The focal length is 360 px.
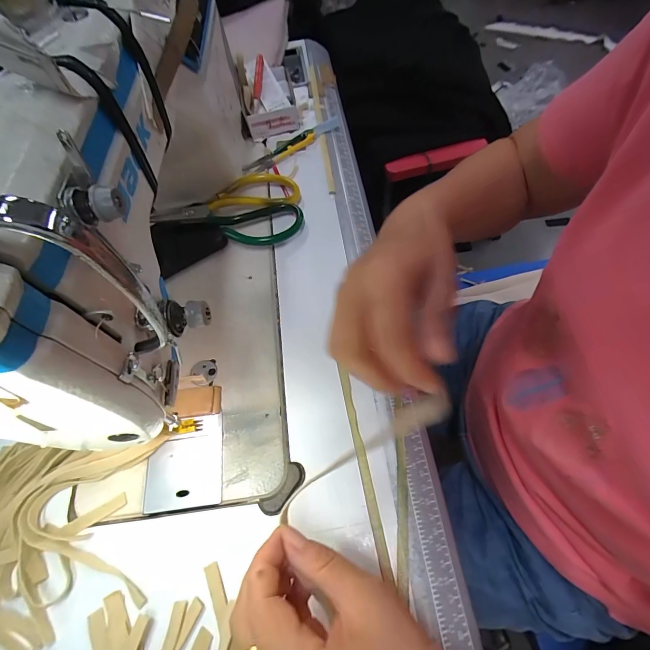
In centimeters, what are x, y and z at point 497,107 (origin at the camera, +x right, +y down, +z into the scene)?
(55.7, -70.2, 115.6)

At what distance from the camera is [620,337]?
0.687 feet

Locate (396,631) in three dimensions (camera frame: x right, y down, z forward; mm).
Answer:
(35, 153, 179)

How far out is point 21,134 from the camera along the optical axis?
0.479 feet

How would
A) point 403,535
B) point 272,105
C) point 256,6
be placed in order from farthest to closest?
point 256,6 > point 272,105 > point 403,535

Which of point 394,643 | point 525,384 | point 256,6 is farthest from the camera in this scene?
point 256,6

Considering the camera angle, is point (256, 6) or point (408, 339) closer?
point (408, 339)

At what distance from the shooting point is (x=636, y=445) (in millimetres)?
209

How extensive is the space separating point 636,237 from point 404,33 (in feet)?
3.391

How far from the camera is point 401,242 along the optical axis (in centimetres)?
21.5

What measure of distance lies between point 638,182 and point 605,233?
31 millimetres

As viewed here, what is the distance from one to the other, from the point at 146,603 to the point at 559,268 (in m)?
0.386

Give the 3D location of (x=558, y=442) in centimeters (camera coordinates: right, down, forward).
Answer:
(18.7, 9.4, 28.7)

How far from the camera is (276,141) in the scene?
1.578ft

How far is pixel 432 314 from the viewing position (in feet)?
0.646

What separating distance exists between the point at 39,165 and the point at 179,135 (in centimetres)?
22.7

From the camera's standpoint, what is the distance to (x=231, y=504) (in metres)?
0.281

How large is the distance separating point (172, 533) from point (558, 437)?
1.025ft

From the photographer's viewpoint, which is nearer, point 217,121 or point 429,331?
point 429,331

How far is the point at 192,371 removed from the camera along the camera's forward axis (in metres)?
0.336

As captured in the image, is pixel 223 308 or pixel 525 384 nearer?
pixel 525 384

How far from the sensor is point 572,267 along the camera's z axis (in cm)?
25.3

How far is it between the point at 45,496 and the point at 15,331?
0.769 feet
